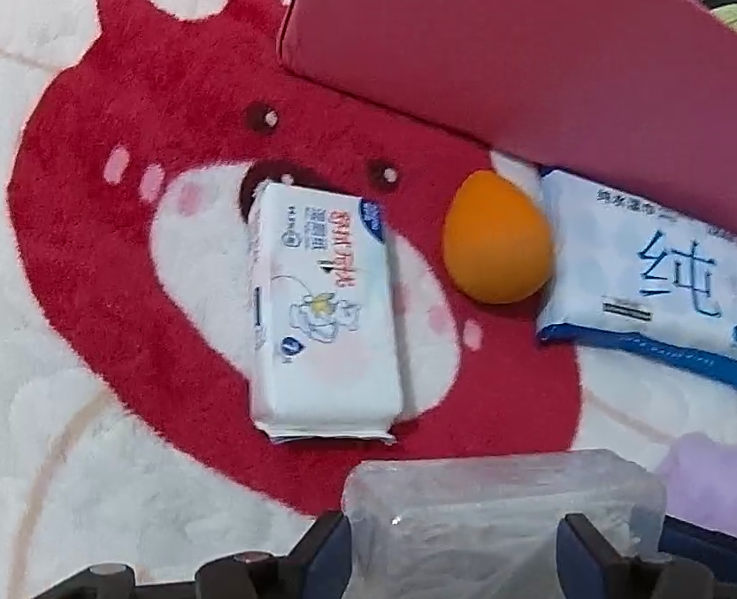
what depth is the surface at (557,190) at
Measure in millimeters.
I'd say 272mm.
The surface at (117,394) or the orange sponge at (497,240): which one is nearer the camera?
The surface at (117,394) is closer.
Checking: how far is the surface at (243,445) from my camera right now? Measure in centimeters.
About 19cm.
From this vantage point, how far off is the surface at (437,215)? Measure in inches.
About 10in from the camera.
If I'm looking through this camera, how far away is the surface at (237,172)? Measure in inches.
Somewhere near 9in.
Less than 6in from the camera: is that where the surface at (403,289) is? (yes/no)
no
